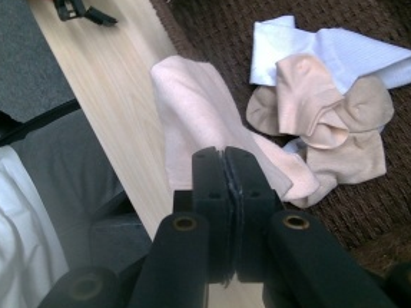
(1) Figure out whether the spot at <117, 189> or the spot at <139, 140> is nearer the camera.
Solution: The spot at <139, 140>
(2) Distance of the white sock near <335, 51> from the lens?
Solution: Approx. 363 millimeters
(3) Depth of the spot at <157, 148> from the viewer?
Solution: Approx. 411 millimeters
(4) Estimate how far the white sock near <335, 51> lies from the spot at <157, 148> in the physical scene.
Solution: Approx. 246 millimeters
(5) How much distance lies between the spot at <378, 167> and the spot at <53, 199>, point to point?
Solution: Approx. 465 millimeters
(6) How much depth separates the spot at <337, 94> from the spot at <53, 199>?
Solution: Approx. 152 millimeters
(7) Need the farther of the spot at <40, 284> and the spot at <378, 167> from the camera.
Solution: The spot at <40, 284>
